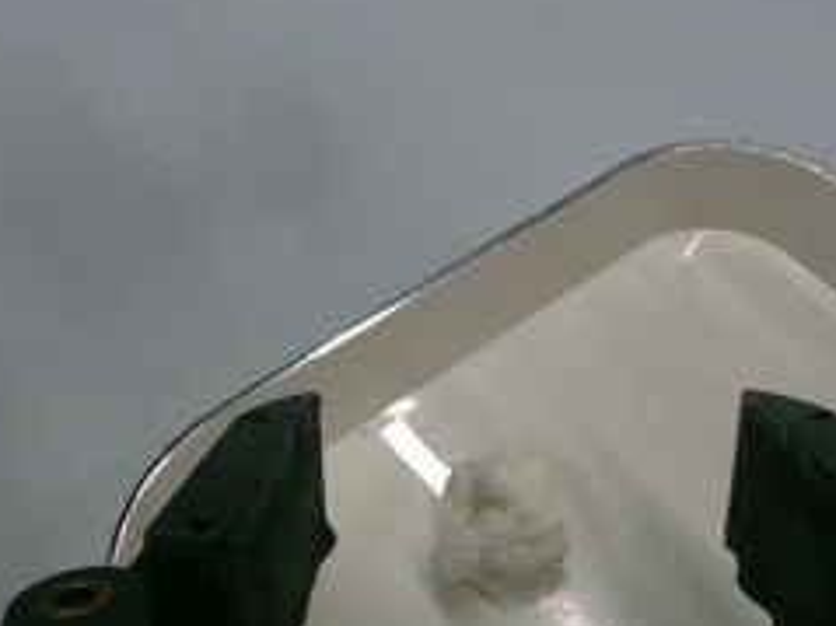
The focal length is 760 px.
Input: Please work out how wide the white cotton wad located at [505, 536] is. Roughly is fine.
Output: Probably around 2 centimeters.
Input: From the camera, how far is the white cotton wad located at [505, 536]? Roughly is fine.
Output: That's 12 centimeters.
